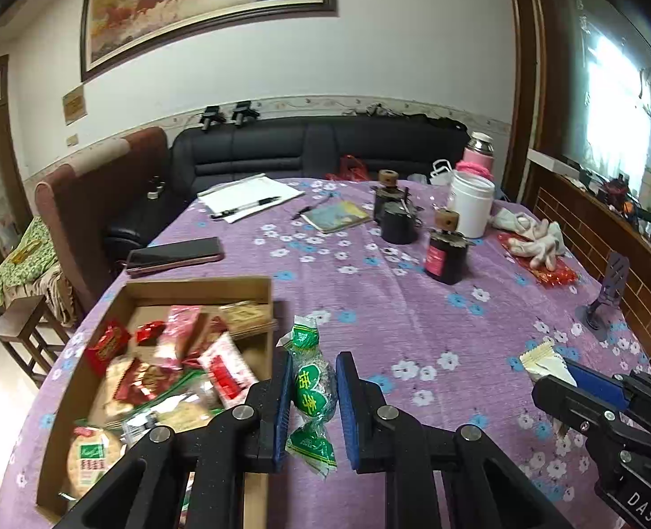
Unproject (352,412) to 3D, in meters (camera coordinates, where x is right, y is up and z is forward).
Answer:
(0.009, -0.046, 0.078)

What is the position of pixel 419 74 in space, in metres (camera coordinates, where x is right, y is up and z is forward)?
(0.585, 1.177, 1.326)

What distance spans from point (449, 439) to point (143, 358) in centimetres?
29.7

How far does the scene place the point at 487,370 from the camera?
0.242 m

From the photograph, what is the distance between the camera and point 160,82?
1.286 m

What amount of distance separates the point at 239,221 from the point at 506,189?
1636 mm

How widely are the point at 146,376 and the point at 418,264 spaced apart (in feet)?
1.217

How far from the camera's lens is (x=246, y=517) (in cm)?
12.7

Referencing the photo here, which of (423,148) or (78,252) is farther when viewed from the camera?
(423,148)

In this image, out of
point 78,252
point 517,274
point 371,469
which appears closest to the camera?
point 371,469

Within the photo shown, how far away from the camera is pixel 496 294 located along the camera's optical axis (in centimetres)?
33.8

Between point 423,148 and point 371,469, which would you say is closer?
point 371,469

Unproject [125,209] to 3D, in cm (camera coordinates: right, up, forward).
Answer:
(-105.2, 31.8, 115.6)

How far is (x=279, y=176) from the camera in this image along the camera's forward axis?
139.3 cm

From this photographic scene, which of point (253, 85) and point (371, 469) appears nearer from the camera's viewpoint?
point (371, 469)

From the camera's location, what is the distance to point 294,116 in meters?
1.491

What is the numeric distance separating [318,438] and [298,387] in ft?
0.073

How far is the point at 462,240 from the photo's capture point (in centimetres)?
34.4

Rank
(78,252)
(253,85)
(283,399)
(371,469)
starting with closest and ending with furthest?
1. (371,469)
2. (283,399)
3. (78,252)
4. (253,85)

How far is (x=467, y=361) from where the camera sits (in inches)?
9.95

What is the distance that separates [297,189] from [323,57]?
126.1 centimetres

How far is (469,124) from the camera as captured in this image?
1453mm

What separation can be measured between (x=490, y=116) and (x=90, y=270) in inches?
99.02
